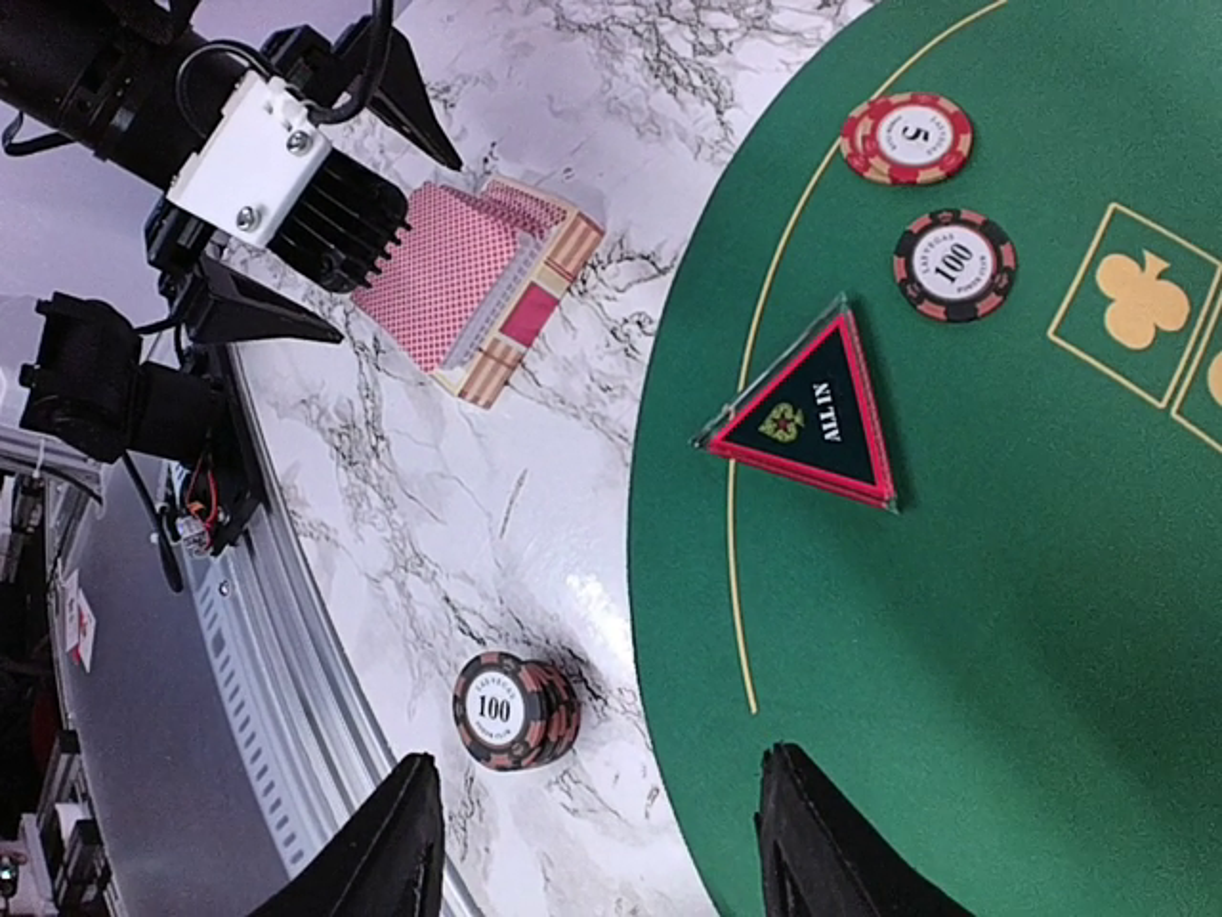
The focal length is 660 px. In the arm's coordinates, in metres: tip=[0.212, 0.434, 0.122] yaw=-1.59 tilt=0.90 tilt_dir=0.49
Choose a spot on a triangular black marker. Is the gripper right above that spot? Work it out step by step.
Triangular black marker: at (812, 411)
Where the gripper would land: (787, 713)
Gap right in the picture ~ 0.016 m
Gap up in the picture ~ 0.090 m
Picture right, in the arm's axes = (cos(yaw), sin(yaw)) = (cos(-1.59), sin(-1.59)) = (-0.019, -1.000)
Picture up, in the arm's axes = (-sin(yaw), cos(yaw)) = (1.000, -0.019)
Move = gap right * picture right + gap up * picture up = 0.016 * (-0.019, -1.000) + 0.090 * (1.000, -0.019) = (0.090, -0.018) m
New position = tip + move = (0.212, 0.434) + (0.090, -0.018) = (0.302, 0.416) m
Distance to move = sqrt(0.090**2 + (-0.018)**2) = 0.092 m
Lined up (within 0.02 m)? 0.092 >= 0.02, so no
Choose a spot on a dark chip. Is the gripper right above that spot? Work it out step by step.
Dark chip: at (955, 264)
Where the gripper would land: (787, 713)
Gap right in the picture ~ 0.072 m
Gap up in the picture ~ 0.129 m
Picture right, in the arm's axes = (cos(yaw), sin(yaw)) = (cos(-1.59), sin(-1.59)) = (-0.019, -1.000)
Picture up, in the arm's axes = (-sin(yaw), cos(yaw)) = (1.000, -0.019)
Move = gap right * picture right + gap up * picture up = 0.072 * (-0.019, -1.000) + 0.129 * (1.000, -0.019) = (0.128, -0.074) m
New position = tip + move = (0.212, 0.434) + (0.128, -0.074) = (0.340, 0.360) m
Distance to move = sqrt(0.128**2 + (-0.074)**2) = 0.148 m
Lined up (within 0.02 m)? 0.148 >= 0.02, so no
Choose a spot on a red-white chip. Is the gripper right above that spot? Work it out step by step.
Red-white chip: at (905, 136)
Where the gripper would land: (787, 713)
Gap right in the picture ~ 0.069 m
Gap up in the picture ~ 0.181 m
Picture right, in the arm's axes = (cos(yaw), sin(yaw)) = (cos(-1.59), sin(-1.59)) = (-0.019, -1.000)
Picture up, in the arm's axes = (-sin(yaw), cos(yaw)) = (1.000, -0.019)
Move = gap right * picture right + gap up * picture up = 0.069 * (-0.019, -1.000) + 0.181 * (1.000, -0.019) = (0.180, -0.072) m
New position = tip + move = (0.212, 0.434) + (0.180, -0.072) = (0.392, 0.362) m
Distance to move = sqrt(0.180**2 + (-0.072)**2) = 0.194 m
Lined up (within 0.02 m)? 0.194 >= 0.02, so no
